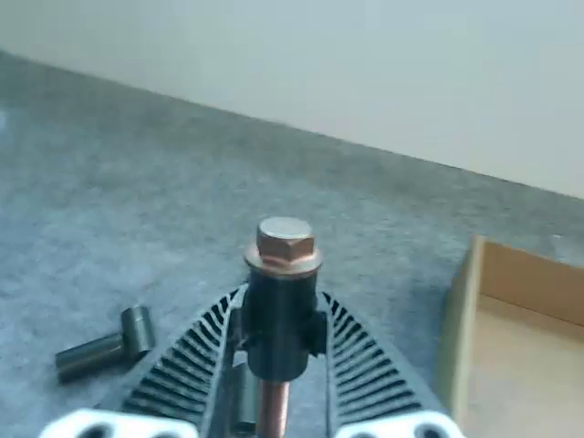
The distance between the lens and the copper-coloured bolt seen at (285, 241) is 10 cm.
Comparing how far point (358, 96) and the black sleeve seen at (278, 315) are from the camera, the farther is point (358, 96).
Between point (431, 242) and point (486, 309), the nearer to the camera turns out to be point (486, 309).
